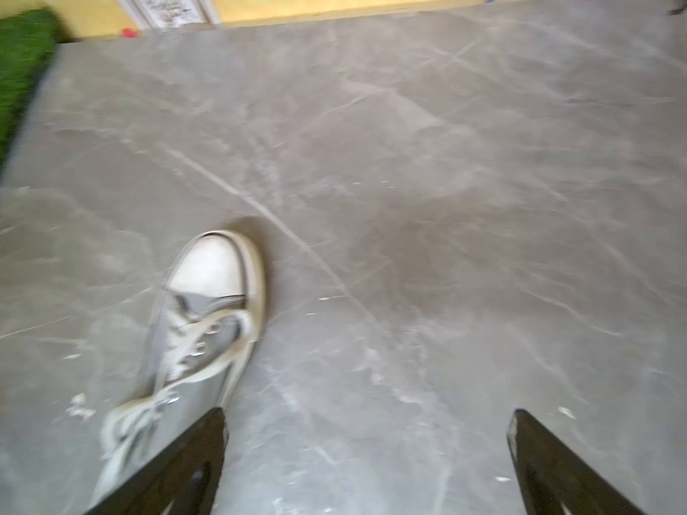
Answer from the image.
* **measured depth of point (x=95, y=339):** 29.2 cm
* **point (x=536, y=225) distance from lens:** 25.5 cm
* **camera range to point (x=411, y=245):** 26.9 cm
